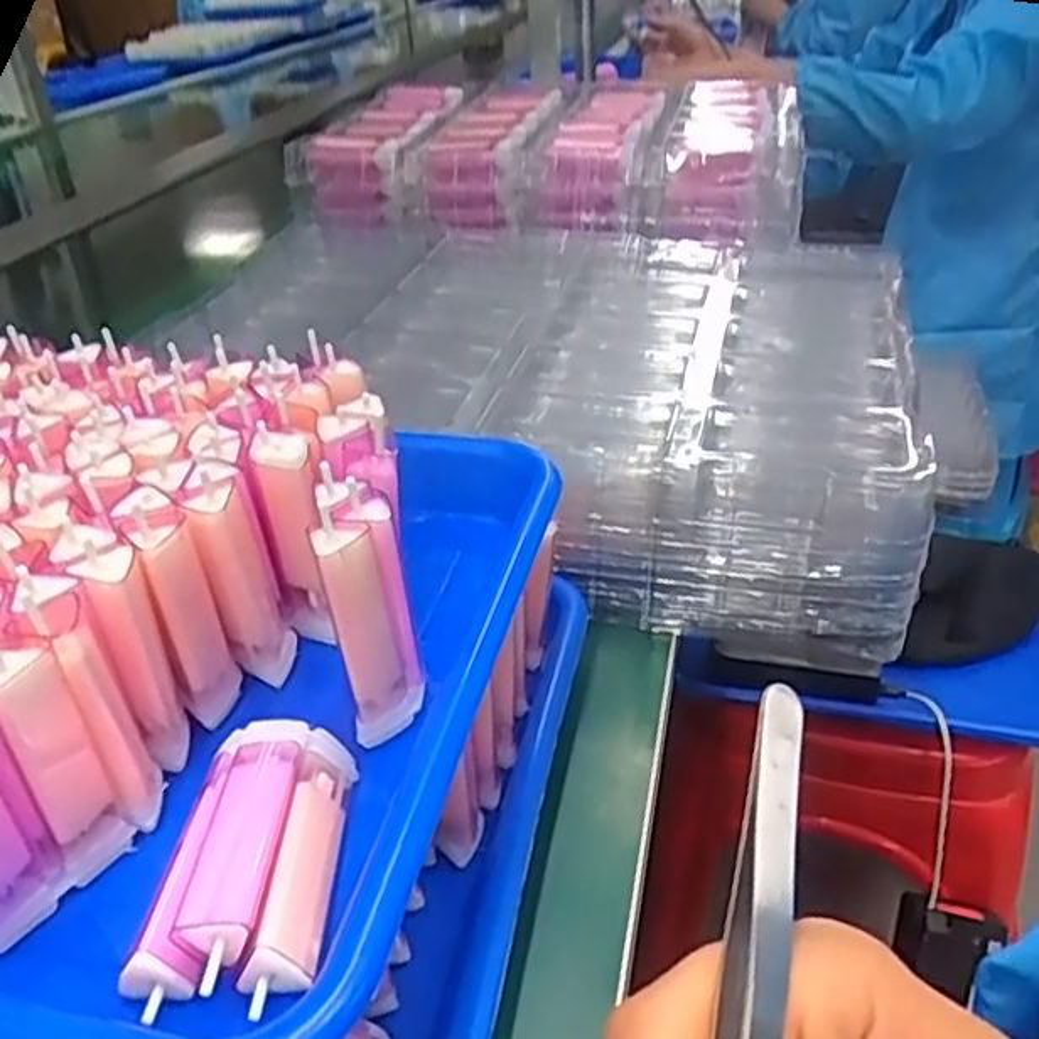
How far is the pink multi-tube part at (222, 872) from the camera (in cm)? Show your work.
Opposite edges: (287, 718), (153, 1025)
Actual size: about 8.0 cm
Size in the image = sqrt((287 - 153)^2 + (1025 - 718)^2) = 335 px
Focal length: about 960 px
Depth = focal length * actual size / size in the image = 960 * 8.0 / 335 = 22.9 cm
